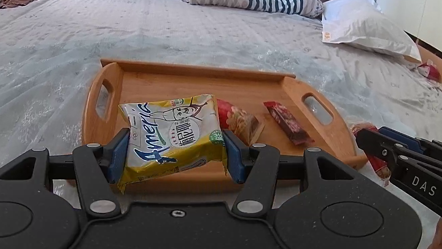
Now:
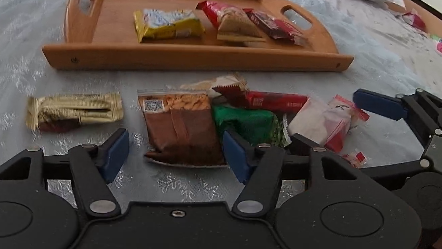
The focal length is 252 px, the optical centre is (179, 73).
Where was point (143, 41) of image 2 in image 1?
hidden
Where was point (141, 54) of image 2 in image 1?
[162, 183]
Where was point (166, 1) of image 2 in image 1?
[186, 92]
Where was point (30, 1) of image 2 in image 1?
[45, 82]
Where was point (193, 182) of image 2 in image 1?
out of view
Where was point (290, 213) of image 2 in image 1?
on the gripper
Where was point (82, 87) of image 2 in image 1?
hidden
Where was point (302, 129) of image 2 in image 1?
out of view
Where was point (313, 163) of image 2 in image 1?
on the gripper
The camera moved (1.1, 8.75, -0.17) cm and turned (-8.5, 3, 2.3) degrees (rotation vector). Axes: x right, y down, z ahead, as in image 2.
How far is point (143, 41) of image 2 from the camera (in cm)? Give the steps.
Same point in image 1: hidden, so can't triangulate
Depth by eye: about 27.9 cm
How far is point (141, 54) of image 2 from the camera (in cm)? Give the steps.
Same point in image 1: (162, 183)
Lens distortion: too large to triangulate
Depth by eye: about 23.3 cm
